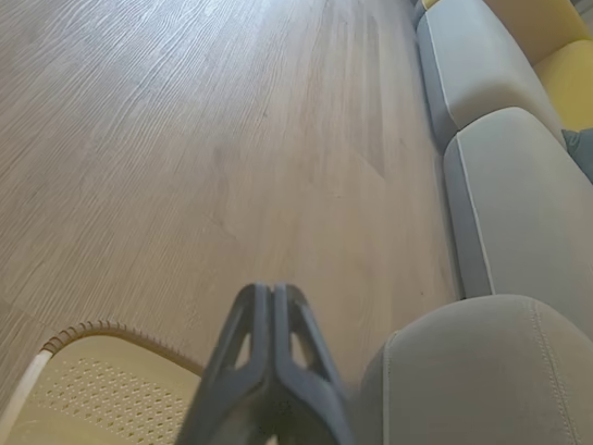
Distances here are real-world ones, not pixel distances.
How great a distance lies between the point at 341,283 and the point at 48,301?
1.863ft

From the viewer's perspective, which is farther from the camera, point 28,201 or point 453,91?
point 453,91

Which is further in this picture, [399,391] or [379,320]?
[379,320]

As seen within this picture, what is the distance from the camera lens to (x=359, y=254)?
1.131 meters

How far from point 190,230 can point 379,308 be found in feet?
1.487

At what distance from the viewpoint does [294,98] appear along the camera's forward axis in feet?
4.266

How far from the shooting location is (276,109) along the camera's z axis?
1201mm

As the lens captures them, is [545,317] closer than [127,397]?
No

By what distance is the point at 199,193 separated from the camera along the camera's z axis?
854mm

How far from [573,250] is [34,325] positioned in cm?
109.0

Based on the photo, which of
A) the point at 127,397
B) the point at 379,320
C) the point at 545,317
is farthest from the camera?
the point at 379,320

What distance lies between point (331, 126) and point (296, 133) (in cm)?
17.7

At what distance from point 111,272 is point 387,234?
2.523 feet

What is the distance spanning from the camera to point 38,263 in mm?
588

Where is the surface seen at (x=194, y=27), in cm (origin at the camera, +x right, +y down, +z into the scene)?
(-21.7, -41.2, 112.8)

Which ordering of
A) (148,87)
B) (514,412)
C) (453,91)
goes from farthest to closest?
1. (453,91)
2. (148,87)
3. (514,412)

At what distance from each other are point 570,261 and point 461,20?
4.898 ft

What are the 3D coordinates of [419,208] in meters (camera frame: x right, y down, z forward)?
(0.343, -0.039, 1.504)

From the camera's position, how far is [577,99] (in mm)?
2272

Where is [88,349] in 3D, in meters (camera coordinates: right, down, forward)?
(-0.172, 0.105, 0.432)

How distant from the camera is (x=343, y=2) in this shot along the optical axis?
2062mm

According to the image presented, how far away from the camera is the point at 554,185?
1.362m

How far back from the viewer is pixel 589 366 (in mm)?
639
